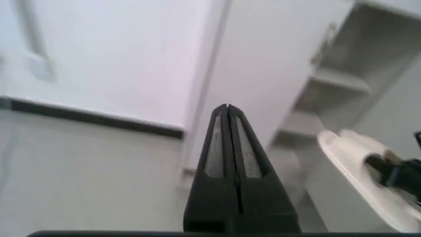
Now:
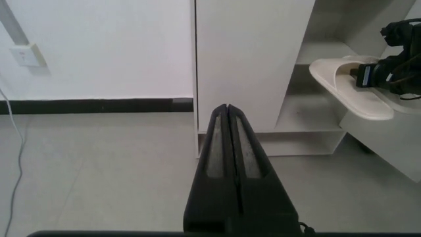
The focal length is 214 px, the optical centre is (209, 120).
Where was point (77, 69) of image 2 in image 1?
[81, 86]
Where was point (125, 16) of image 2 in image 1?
[138, 54]
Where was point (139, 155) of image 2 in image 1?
[125, 174]
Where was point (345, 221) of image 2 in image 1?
out of view
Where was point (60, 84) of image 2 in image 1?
[62, 94]
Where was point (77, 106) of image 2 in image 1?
[73, 116]
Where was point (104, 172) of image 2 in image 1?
[92, 186]
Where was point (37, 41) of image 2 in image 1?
[50, 56]
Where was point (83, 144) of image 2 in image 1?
[74, 154]
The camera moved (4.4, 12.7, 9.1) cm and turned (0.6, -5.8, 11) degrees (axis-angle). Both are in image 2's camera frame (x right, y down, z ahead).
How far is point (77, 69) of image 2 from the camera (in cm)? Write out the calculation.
Same point in image 1: (81, 86)
Lens distortion: small
Without the rotation = (81, 86) rotated by (-0.6, 5.8, -11) degrees = (105, 112)
Shift in y = 112 - 69 = 43 px
Pixels from centre = 112 - 120 = -8 px
Depth = (focal length · move down - pixels from centre · move ahead) / shift = (214 · 12.7 - (-8) · 9.1) / 43 = (2717.8 - (-72.8)) / 43 = 2790.6 / 43 = 64.9 cm
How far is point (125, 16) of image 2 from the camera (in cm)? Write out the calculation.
Same point in image 1: (138, 54)
Lens distortion: small
Without the rotation = (138, 54) rotated by (-0.6, 5.8, -11) degrees = (151, 71)
Shift in y = 71 - 16 = 55 px
Pixels from centre = 71 - 120 = -49 px
Depth = (focal length · move down - pixels from centre · move ahead) / shift = (214 · 12.7 - (-49) · 9.1) / 55 = (2717.8 - (-445.9)) / 55 = 3163.7 / 55 = 57.5 cm
